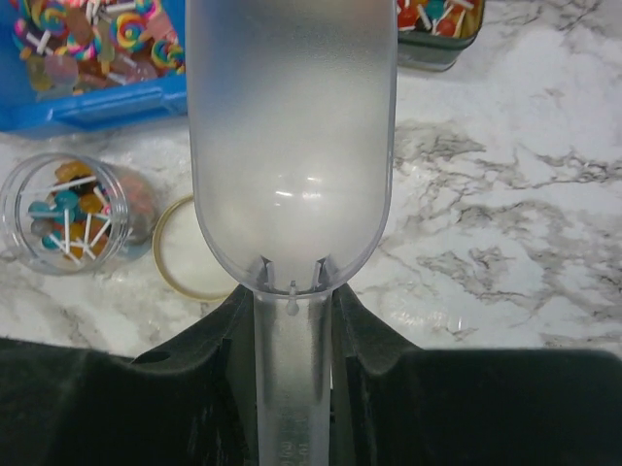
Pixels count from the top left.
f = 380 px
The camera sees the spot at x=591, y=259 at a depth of 294 mm.
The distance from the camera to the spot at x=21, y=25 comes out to 259 mm.
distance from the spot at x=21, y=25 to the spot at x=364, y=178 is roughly 292 mm
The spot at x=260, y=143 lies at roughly 106 mm from the camera.
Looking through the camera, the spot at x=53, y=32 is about 263 mm away.
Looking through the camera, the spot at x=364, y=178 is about 109 mm away.
